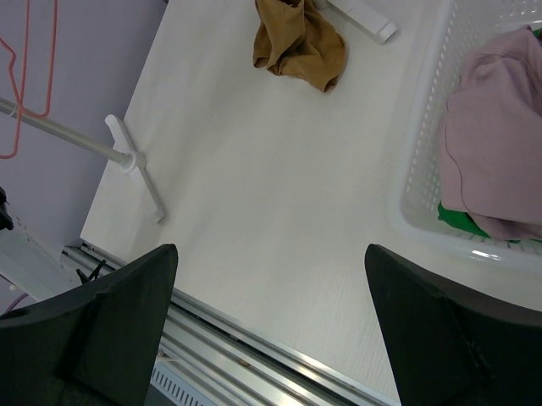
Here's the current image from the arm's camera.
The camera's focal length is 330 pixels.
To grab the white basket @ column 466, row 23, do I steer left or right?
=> Right, no doubt.
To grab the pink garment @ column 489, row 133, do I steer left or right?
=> Right, no doubt.
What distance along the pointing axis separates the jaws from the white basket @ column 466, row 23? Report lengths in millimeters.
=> Close to 330mm.
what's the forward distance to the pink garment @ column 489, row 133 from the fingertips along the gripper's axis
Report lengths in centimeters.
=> 15.2cm forward.
